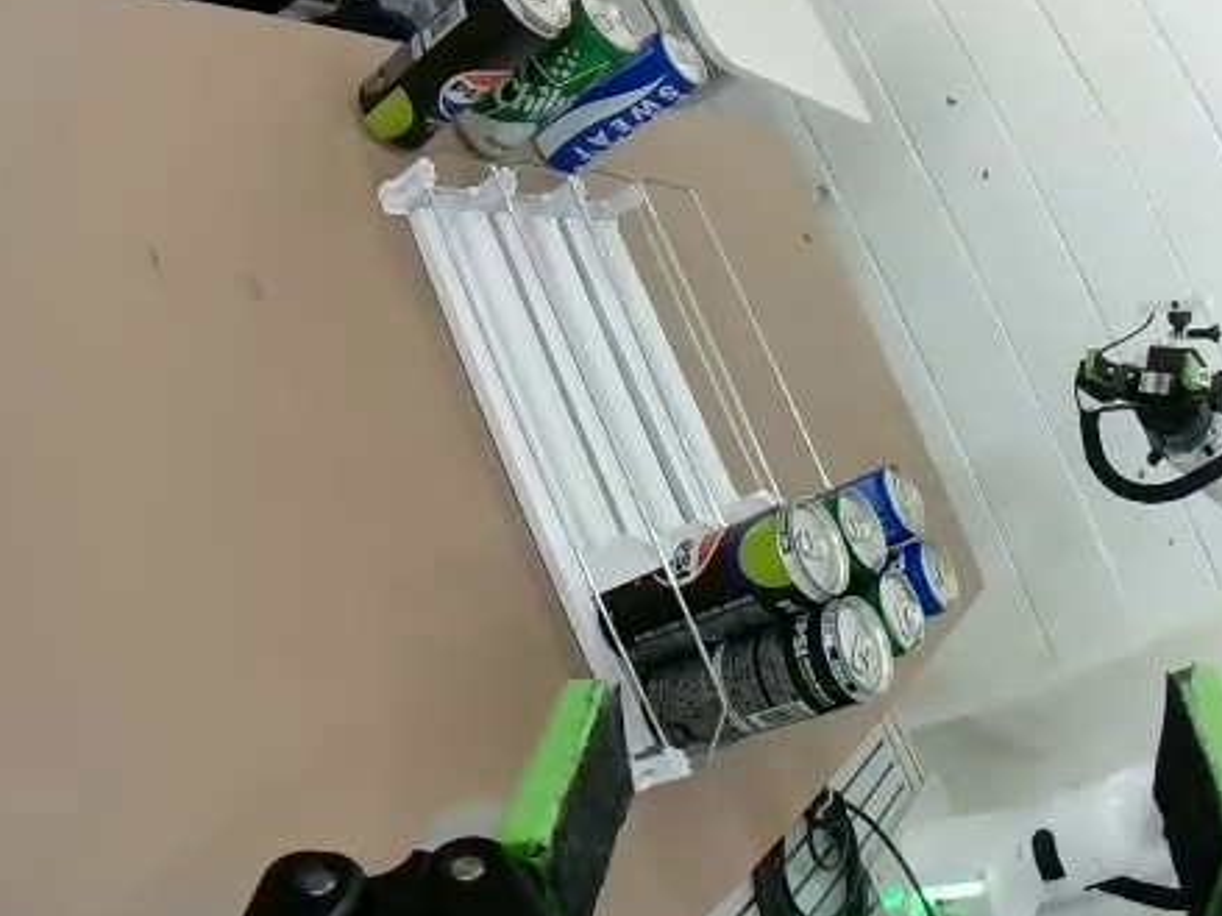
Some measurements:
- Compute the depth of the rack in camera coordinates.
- 0.634 metres.
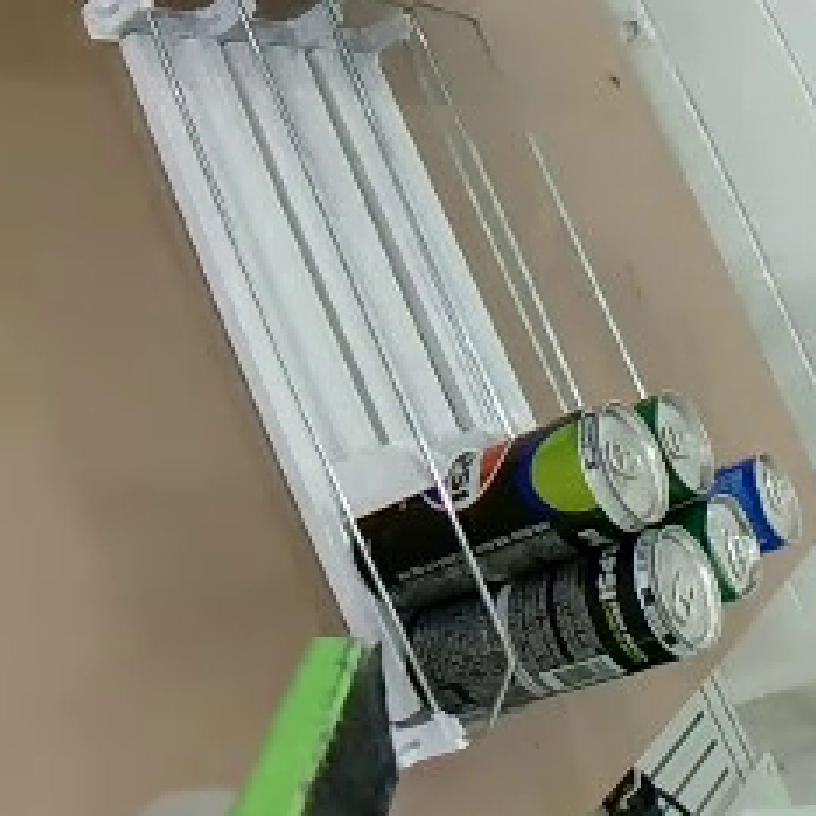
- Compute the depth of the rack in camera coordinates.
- 0.663 metres.
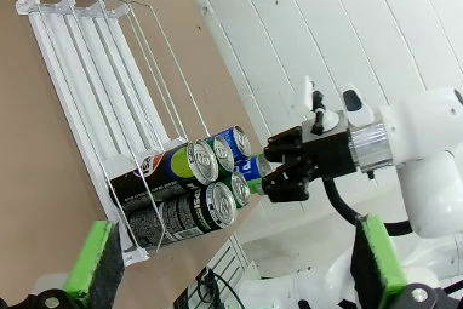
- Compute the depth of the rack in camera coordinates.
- 0.659 metres.
